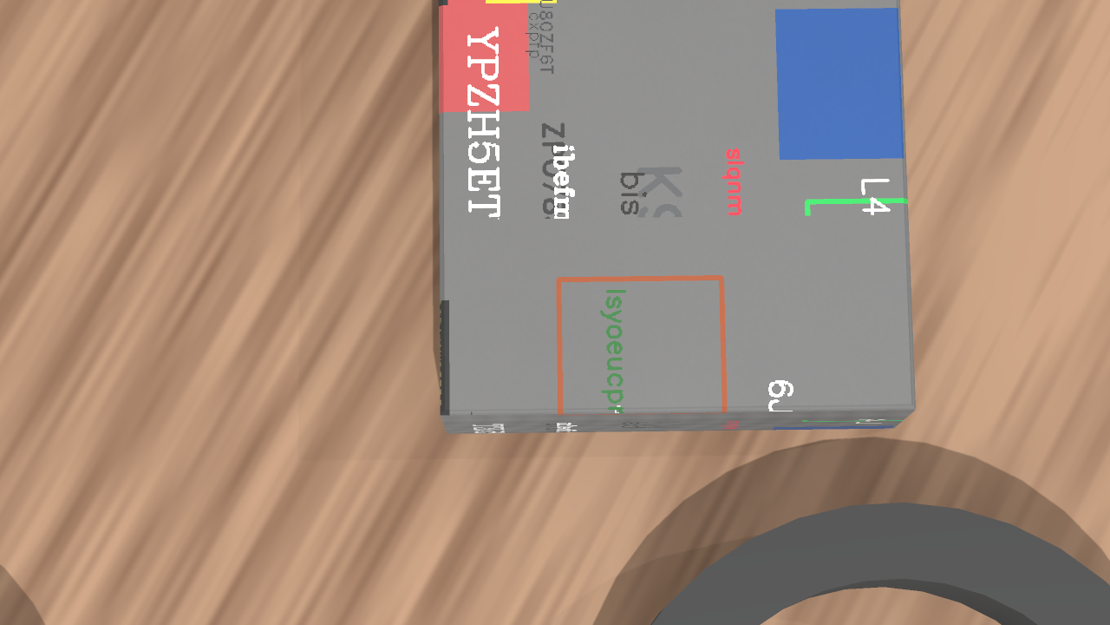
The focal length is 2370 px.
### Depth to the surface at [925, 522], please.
0.383 metres.

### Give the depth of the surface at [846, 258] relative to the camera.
Somewhere near 0.387 metres.

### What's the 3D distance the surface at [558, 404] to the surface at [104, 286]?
Best guess: 0.087 metres.

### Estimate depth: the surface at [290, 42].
It's roughly 0.421 metres from the lens.

